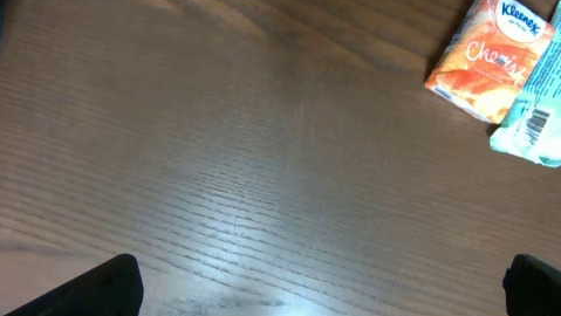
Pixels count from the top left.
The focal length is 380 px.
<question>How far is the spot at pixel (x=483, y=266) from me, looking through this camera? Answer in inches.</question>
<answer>10.9 inches</answer>
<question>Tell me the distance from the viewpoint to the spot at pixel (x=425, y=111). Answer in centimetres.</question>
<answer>26.3 centimetres</answer>
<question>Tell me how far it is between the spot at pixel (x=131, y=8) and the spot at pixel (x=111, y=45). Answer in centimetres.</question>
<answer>2.8 centimetres</answer>
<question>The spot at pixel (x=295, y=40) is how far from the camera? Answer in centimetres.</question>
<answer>25.9 centimetres</answer>
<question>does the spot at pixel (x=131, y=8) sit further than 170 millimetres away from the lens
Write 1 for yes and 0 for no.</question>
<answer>1</answer>
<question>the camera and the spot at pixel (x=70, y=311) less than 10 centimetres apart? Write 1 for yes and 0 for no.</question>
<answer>1</answer>
